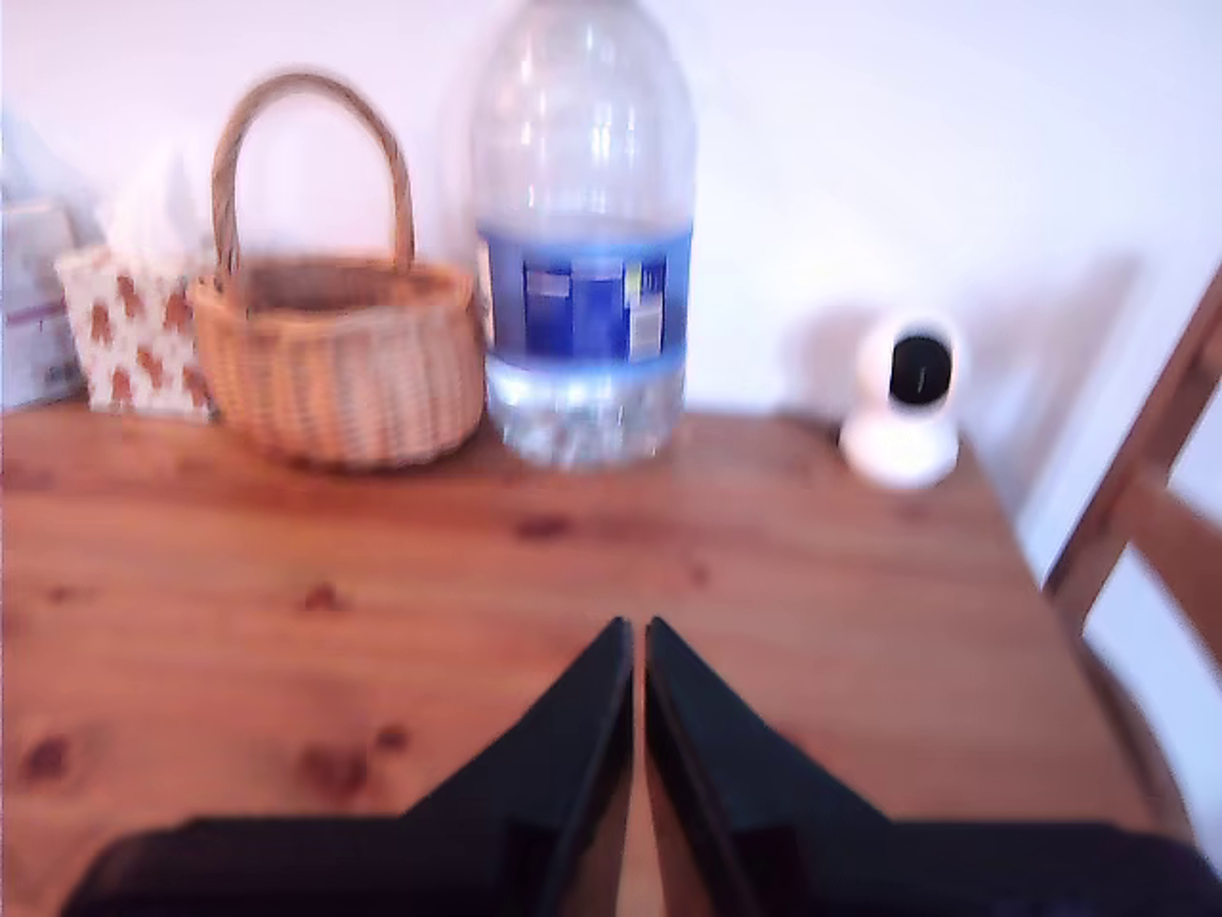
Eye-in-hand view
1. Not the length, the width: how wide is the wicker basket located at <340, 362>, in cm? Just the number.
16.7
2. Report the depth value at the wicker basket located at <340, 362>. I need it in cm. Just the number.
57.7
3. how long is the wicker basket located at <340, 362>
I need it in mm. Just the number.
299
